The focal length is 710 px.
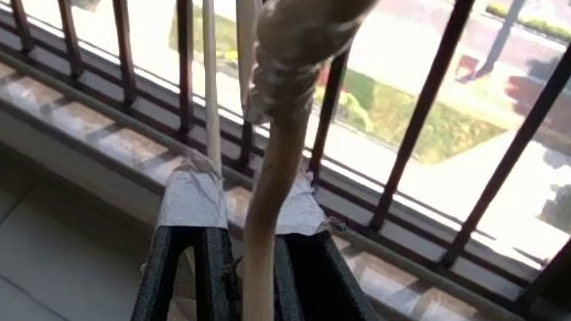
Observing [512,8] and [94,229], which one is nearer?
[512,8]

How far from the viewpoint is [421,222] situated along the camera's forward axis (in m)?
1.203

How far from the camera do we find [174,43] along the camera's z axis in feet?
3.949

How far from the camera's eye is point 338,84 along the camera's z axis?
1.038 metres

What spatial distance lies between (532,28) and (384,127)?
29.3 centimetres

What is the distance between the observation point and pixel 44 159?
4.841ft

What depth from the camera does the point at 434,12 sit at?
0.894m

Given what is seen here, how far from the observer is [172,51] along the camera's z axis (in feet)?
4.016

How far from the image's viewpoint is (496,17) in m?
0.862

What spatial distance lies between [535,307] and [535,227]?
0.125 meters

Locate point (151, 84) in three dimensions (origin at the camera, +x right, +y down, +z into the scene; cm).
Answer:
(-25.3, -14.2, 132.7)

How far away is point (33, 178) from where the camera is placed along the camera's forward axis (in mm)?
1572

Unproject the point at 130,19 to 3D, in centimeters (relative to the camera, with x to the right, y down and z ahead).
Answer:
(-26.5, -23.9, 120.6)

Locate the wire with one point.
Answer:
(262, 296)

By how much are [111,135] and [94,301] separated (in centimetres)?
35.3

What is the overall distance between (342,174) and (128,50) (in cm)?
42.1
